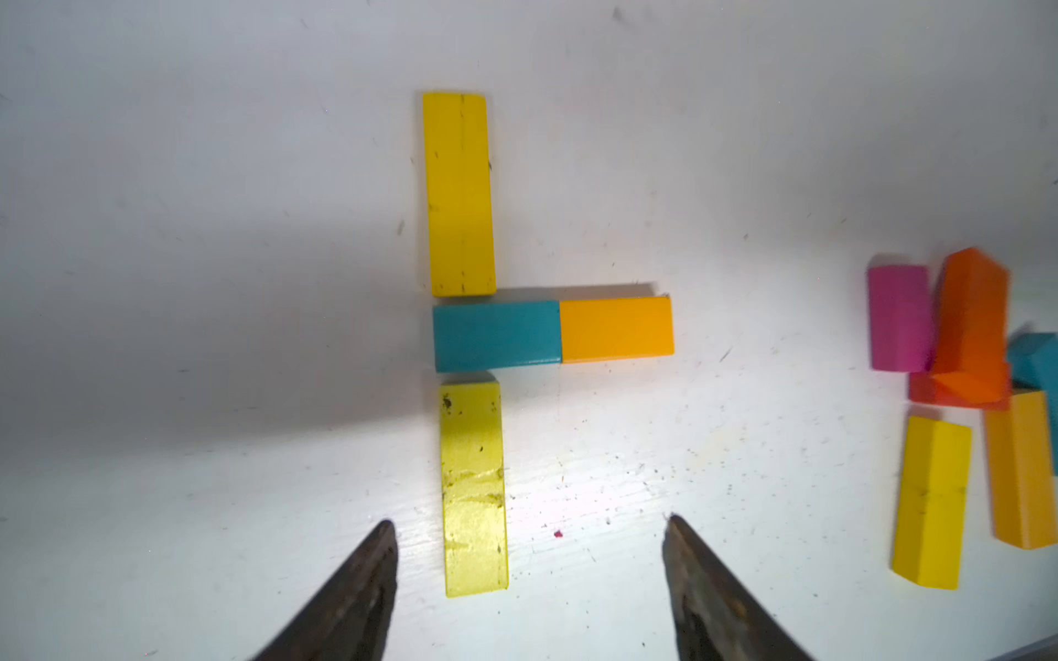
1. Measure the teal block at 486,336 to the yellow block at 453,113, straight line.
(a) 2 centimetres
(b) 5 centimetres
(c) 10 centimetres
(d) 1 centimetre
c
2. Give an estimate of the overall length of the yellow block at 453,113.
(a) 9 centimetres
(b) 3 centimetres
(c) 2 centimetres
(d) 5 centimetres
a
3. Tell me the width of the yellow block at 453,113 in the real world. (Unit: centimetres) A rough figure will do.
3 centimetres
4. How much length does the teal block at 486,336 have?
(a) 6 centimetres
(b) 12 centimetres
a
